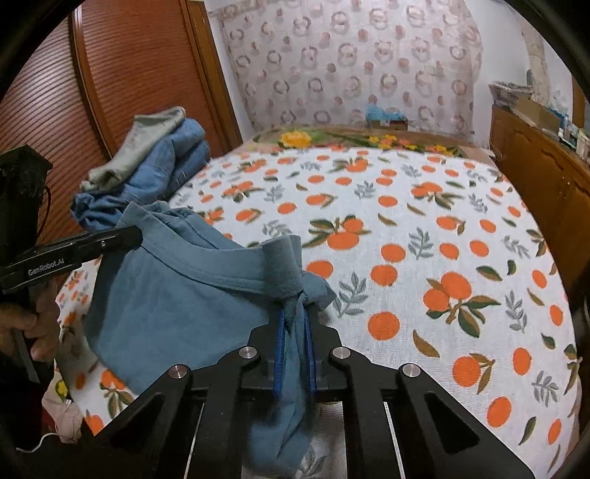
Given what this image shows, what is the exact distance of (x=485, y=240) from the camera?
162 millimetres

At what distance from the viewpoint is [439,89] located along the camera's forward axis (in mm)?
1196

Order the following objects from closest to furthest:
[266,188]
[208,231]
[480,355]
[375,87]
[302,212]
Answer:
1. [480,355]
2. [208,231]
3. [302,212]
4. [266,188]
5. [375,87]

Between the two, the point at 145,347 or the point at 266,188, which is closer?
the point at 145,347

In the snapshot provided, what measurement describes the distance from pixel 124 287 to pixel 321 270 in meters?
0.158

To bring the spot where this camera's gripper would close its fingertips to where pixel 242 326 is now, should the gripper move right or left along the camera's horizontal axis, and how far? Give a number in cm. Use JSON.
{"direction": "left", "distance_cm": 3.1}

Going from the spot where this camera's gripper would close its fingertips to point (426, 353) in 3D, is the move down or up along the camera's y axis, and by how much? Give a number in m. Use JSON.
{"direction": "down", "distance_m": 0.025}

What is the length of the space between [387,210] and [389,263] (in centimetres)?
6.9

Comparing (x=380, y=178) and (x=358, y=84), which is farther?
(x=358, y=84)

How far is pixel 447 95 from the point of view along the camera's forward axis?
3.932 ft

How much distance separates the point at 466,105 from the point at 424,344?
2.093 meters

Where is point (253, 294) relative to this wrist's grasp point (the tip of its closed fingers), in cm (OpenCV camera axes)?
(-2.4, -1.3, 0.4)

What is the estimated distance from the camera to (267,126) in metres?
1.972

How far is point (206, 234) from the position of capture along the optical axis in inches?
6.72

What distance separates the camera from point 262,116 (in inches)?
75.08

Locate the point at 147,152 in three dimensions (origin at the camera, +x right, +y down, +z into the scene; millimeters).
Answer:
(-237, -165, 298)

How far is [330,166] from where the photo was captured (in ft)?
1.000

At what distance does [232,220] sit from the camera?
25.8cm

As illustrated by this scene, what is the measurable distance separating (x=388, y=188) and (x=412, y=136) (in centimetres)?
116.7

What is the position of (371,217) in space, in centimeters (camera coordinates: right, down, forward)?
(7.6, -3.5, 21.3)

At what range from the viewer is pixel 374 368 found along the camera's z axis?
6.9 centimetres

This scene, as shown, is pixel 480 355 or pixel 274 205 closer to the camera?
pixel 480 355

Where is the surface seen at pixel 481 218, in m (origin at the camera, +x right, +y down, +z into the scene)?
(0.198, -0.037, 0.182)

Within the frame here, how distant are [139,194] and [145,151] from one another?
89 mm

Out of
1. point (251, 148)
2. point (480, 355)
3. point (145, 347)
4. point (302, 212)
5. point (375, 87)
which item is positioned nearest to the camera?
point (480, 355)

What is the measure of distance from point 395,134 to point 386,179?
1.138 metres

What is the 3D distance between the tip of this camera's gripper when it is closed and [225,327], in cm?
4.3
